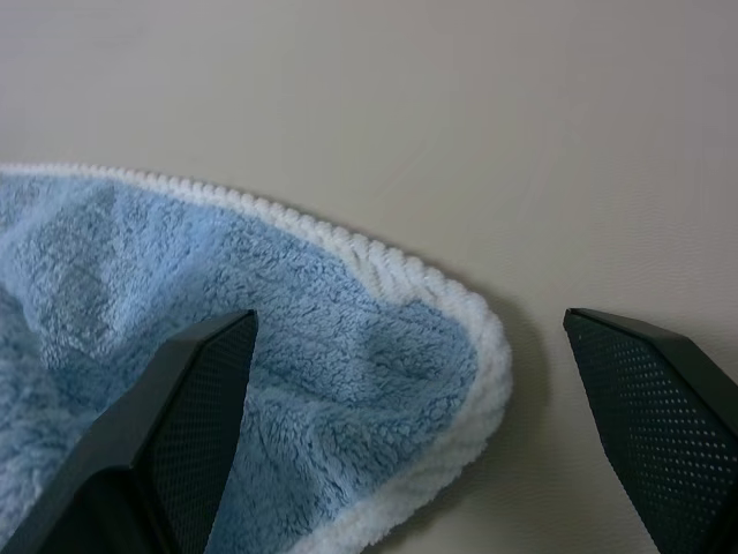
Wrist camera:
1. Pixel (185, 178) — depth (centimetres)?
Approx. 16.6 cm
2. Quick one: pixel (535, 465) nearer the lens than pixel (148, 218)?
Yes
3. What's the range from the camera to pixel (338, 233) (centimetres)?
Approx. 12.8 cm
4. Okay, pixel (382, 270) versus pixel (151, 382): which one's closer to the camera?
Pixel (151, 382)
5. Check whether the distance from the camera to pixel (466, 301) is below 6 cm.
No
6. I'd like to know the distance between pixel (382, 270) and pixel (151, 382). In centimetres, please.
Approx. 6.0 cm
